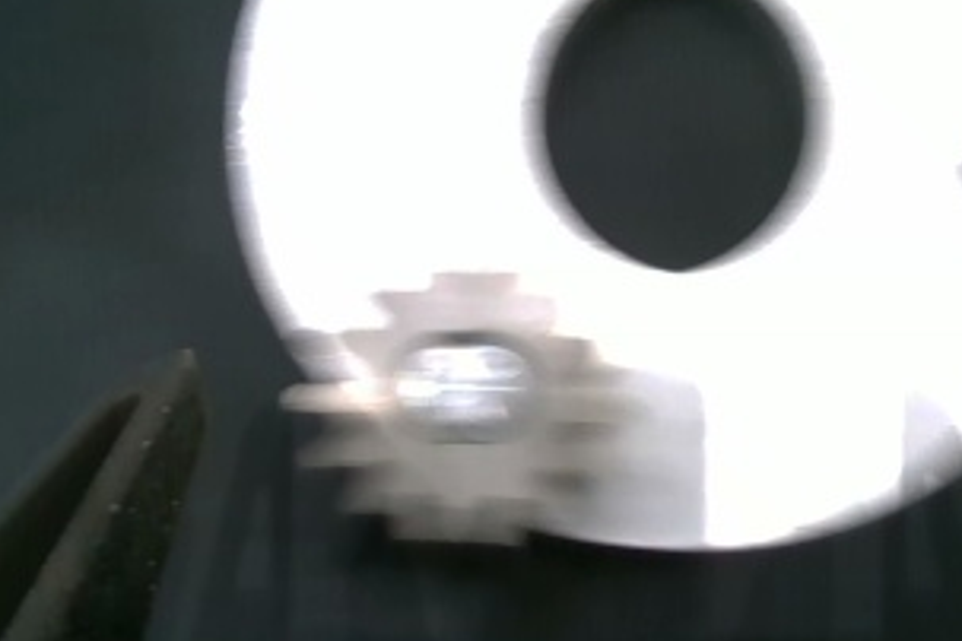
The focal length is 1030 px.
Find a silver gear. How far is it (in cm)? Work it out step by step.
Pixel: (471, 410)
Edge pixels: (380, 330), (544, 506)
Span in pixels = √((544 - 380)² + (506 - 330)²) = 241 px
True span ≈ 3.2 cm
Distance = focal length · true span / span in pixels = 1030 · 3.2 / 241 = 13.7 cm
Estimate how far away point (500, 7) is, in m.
0.163
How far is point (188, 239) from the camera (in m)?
0.169
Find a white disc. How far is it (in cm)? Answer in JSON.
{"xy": [817, 353], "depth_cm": 16.0}
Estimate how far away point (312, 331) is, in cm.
16.7
